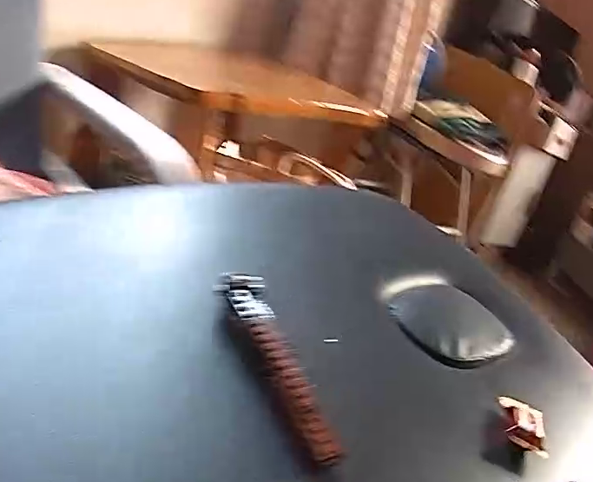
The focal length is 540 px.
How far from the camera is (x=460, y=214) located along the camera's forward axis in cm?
198.4

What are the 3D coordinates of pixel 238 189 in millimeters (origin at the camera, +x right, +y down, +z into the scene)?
(-63, -58, 599)

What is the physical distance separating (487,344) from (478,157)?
1268 millimetres

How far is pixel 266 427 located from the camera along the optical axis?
29.8 cm

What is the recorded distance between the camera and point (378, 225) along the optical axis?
2.124ft

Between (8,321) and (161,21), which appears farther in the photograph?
(161,21)

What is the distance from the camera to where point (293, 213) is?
58.8 cm

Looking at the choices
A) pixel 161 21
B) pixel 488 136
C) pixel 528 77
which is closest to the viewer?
pixel 161 21

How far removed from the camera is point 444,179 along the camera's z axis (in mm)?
2014

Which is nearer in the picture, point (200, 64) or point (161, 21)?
point (200, 64)

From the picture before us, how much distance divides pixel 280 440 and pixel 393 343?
6.56 inches

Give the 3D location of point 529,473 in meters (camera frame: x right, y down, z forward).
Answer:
(0.184, 0.154, 0.349)

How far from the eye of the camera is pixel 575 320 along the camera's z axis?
216.1 cm

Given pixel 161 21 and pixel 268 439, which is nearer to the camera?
pixel 268 439

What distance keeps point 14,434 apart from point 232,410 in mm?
127

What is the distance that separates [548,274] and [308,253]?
7.534 ft

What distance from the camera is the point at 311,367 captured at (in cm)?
36.3

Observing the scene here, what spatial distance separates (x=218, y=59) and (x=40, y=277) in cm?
101.9

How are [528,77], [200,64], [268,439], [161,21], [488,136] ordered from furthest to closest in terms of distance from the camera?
[528,77] → [488,136] → [161,21] → [200,64] → [268,439]

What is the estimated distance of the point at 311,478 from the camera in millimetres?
276

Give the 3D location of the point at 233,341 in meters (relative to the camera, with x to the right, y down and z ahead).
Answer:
(-0.043, 0.069, 0.360)

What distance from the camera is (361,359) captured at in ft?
1.286

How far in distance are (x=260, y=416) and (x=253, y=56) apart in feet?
4.354
